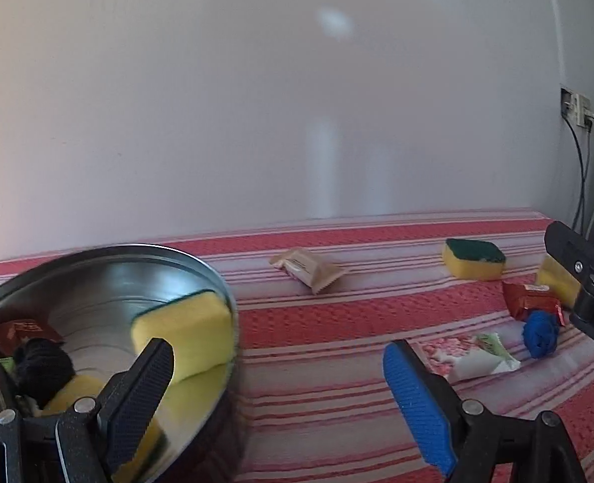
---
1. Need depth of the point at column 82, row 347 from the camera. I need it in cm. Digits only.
21.5
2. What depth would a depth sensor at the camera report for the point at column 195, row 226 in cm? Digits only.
45.1
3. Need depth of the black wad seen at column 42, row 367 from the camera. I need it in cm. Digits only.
13.5
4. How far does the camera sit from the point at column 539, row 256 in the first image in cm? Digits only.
35.0
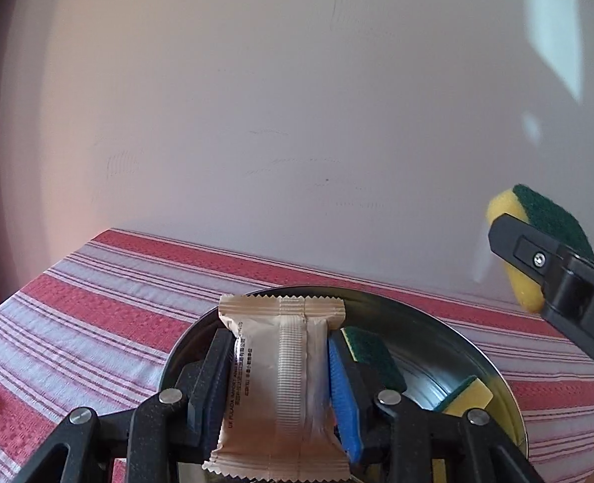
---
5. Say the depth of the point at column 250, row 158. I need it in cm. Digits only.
42.9
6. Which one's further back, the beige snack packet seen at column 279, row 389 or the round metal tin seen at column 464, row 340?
round metal tin
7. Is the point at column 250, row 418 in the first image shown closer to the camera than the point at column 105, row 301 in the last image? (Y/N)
Y.
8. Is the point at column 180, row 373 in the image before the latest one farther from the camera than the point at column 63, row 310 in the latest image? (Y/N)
N.
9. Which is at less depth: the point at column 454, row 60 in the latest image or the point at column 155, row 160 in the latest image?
point at column 454, row 60 in the latest image
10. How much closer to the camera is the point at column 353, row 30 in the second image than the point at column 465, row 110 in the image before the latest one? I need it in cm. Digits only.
9.3
